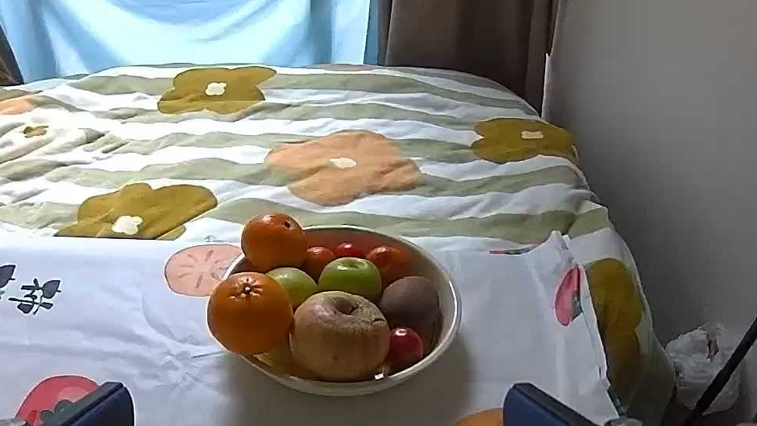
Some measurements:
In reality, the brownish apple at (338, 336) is 7.1 cm wide.
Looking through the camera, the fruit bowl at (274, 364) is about 44.4 cm away.
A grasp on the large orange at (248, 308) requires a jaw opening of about 6.2 cm.
